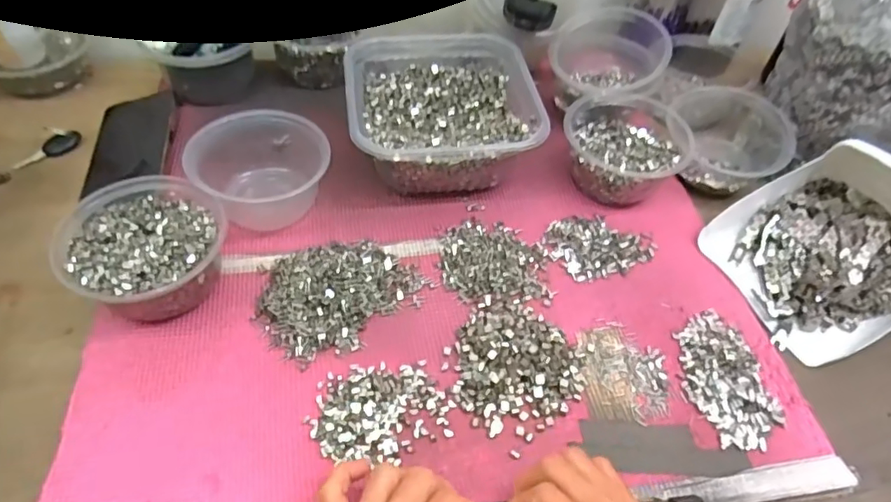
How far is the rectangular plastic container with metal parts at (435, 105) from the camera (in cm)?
54.8
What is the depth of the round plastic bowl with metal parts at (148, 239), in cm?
43.5
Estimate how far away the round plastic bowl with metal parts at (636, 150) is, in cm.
54.6
